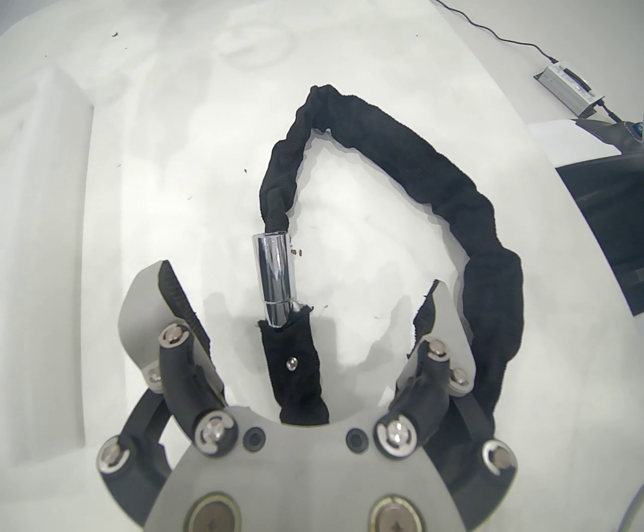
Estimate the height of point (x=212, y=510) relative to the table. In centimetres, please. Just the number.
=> 8.7
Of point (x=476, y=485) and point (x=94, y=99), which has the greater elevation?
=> point (x=476, y=485)
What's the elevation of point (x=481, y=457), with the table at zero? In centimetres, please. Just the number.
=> 7.3
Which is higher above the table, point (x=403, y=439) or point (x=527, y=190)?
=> point (x=403, y=439)
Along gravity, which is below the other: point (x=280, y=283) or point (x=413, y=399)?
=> point (x=280, y=283)
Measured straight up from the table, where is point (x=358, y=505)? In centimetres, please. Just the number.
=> 8.5
